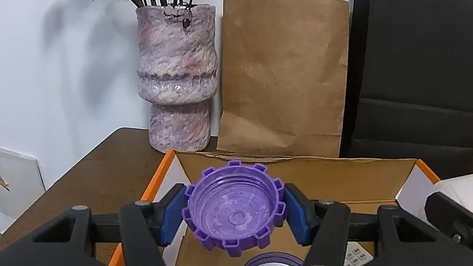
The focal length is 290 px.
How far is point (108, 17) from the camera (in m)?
0.510
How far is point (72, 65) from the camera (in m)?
0.560
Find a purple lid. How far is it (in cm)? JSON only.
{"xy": [233, 211], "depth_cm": 14.0}
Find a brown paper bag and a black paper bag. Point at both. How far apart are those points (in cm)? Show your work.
Brown paper bag: pixel (285, 47), depth ≈ 42.3 cm
Black paper bag: pixel (424, 36), depth ≈ 33.7 cm
Offset across the image ≈ 19.6 cm
Depth offset = 42.3 − 33.7 = 8.6 cm
Total distance = √(offset across the image² + depth offset²) = √(19.6² + 8.6²) = 21.4 cm
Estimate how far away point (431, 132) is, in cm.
37.6
